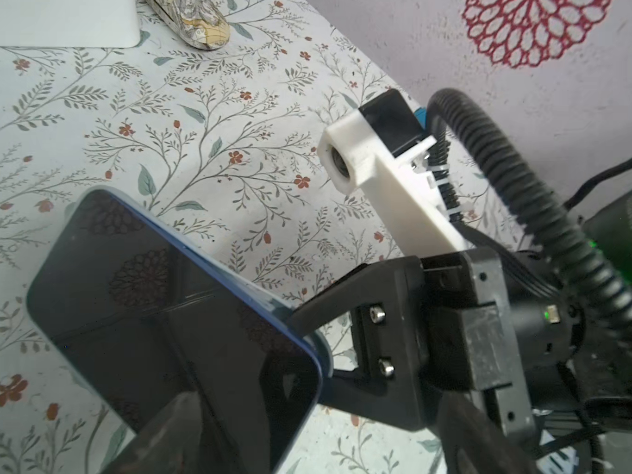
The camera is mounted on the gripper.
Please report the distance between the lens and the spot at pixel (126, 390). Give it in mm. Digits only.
134
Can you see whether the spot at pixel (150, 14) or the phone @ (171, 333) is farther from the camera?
spot at pixel (150, 14)
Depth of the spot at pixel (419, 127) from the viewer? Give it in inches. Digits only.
6.2
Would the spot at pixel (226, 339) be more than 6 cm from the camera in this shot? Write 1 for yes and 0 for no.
1
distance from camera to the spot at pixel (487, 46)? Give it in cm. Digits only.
45.0
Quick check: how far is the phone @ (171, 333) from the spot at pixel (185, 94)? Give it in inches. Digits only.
11.8
